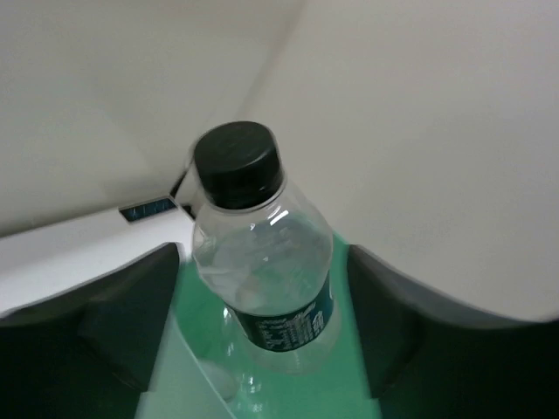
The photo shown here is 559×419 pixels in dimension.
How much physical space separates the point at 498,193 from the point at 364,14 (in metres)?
0.29

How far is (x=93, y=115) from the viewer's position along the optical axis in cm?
39.1

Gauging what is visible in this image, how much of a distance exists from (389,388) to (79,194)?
0.49 metres

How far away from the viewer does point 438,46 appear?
424 millimetres

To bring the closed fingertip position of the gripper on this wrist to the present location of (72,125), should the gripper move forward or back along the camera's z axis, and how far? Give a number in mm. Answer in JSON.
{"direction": "forward", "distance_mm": 231}

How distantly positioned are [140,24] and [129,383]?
0.36 meters

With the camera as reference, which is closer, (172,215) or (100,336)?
(100,336)

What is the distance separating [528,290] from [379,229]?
0.20 meters

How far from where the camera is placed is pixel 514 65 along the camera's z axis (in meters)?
0.39

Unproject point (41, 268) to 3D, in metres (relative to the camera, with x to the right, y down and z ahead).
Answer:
(-0.286, 0.069, 0.419)

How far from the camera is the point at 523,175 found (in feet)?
1.36

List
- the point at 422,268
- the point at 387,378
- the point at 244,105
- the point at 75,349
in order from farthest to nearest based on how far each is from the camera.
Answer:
1. the point at 244,105
2. the point at 422,268
3. the point at 387,378
4. the point at 75,349

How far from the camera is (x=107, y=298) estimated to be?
0.10 metres

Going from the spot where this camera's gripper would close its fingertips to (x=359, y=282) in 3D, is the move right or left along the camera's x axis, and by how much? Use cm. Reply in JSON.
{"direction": "right", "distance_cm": 4.0}

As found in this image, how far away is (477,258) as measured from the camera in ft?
1.53

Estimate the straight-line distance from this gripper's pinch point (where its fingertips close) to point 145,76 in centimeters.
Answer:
34.2

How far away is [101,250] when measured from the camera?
0.48 meters

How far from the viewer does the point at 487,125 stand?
1.375ft

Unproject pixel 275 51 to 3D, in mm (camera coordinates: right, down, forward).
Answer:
(4, -253, 535)

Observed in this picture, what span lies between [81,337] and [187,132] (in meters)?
0.50

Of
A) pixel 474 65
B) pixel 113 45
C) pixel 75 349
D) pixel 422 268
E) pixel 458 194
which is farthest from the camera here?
pixel 422 268

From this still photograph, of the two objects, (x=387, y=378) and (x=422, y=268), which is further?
(x=422, y=268)

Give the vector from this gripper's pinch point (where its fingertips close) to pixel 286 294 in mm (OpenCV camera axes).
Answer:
(11, 20, 3)

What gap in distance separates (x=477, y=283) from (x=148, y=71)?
51.2 centimetres

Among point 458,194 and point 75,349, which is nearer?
point 75,349

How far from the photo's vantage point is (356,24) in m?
0.47

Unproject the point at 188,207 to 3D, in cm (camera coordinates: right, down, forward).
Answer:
(-17.4, -1.1, 70.8)
